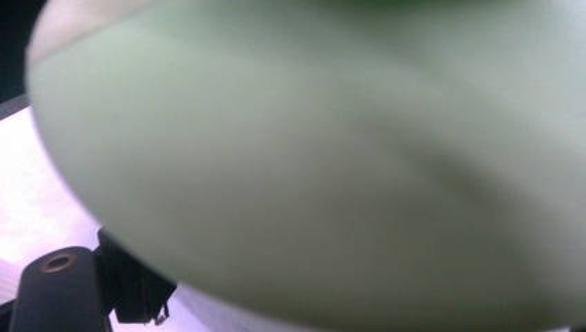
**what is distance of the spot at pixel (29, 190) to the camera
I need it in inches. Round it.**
12 inches

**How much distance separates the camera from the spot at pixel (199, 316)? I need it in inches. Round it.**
10 inches

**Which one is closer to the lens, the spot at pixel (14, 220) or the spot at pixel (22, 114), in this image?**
The spot at pixel (14, 220)

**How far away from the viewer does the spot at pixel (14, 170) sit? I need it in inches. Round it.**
12 inches

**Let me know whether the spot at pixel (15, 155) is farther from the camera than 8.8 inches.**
Yes

